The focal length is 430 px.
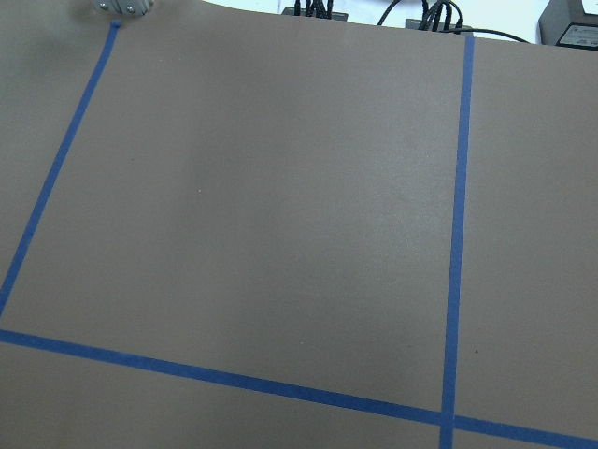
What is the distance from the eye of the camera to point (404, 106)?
45.4cm

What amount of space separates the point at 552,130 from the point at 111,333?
466 mm

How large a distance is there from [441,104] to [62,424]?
1.503 feet

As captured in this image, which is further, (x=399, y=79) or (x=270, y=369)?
(x=399, y=79)

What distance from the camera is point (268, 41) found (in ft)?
1.61

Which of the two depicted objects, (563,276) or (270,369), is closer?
(270,369)

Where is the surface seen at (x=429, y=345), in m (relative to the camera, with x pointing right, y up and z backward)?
(0.110, -0.104, -0.364)

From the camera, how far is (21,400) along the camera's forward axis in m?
0.35

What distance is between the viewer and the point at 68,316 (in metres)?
0.38

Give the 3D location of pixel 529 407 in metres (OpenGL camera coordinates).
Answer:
(0.184, -0.148, -0.344)

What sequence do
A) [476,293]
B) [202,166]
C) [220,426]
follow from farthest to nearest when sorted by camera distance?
[202,166], [476,293], [220,426]

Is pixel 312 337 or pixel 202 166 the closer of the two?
pixel 312 337

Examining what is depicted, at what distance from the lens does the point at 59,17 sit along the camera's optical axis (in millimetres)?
510

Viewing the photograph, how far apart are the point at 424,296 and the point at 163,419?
0.788 feet

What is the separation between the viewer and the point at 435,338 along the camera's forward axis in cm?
36.6

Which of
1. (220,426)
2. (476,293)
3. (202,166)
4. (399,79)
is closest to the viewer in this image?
(220,426)

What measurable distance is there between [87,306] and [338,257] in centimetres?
22.8

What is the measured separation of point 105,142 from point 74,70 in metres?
0.11

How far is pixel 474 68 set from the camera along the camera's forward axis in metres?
0.47

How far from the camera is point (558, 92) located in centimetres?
45.6

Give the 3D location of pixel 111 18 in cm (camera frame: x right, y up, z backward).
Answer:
(-22.1, 24.1, -50.6)

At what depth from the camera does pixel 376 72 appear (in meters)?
0.47

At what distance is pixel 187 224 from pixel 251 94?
16.0 centimetres
